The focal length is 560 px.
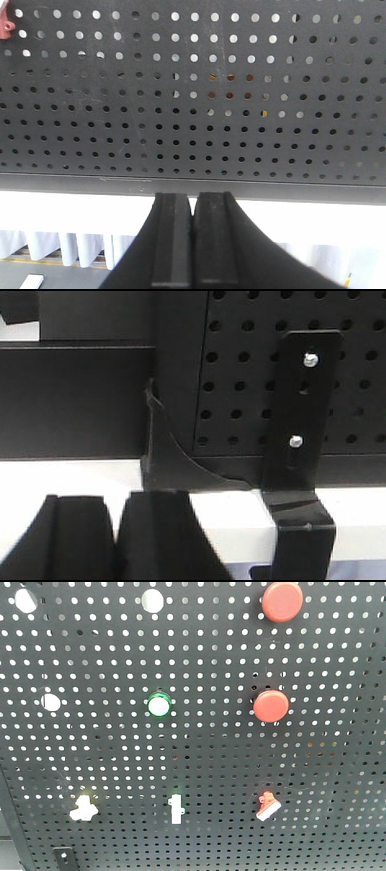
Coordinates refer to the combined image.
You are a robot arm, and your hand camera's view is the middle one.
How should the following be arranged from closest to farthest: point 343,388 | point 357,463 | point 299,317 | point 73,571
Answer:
point 73,571
point 299,317
point 343,388
point 357,463

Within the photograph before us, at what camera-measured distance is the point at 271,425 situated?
0.30 m

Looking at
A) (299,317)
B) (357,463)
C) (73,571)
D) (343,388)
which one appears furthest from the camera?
(357,463)

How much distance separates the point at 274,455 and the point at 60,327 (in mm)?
136

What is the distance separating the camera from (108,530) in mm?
97

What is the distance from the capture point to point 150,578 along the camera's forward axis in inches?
3.34

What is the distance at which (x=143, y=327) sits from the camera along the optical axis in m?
0.31

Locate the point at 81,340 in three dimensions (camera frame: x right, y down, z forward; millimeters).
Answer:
(-61, -53, 302)

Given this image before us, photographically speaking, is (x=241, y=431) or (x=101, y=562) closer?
(x=101, y=562)

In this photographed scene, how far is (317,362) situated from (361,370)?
0.03 m

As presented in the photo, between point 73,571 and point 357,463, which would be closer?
point 73,571

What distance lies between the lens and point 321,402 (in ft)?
0.97

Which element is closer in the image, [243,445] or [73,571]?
[73,571]

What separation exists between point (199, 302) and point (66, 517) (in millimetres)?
181

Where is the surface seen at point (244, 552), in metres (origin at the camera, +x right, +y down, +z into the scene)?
(0.026, 0.061, 0.308)

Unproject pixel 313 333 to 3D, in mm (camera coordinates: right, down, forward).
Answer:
(58, -50, 278)

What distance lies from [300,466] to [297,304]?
9.1cm

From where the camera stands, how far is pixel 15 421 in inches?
12.27

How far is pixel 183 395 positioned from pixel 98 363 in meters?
0.05

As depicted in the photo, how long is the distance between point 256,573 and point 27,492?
0.446 ft

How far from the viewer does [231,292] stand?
26.2 cm

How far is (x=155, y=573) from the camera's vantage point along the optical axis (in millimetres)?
86

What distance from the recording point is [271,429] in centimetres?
30.0
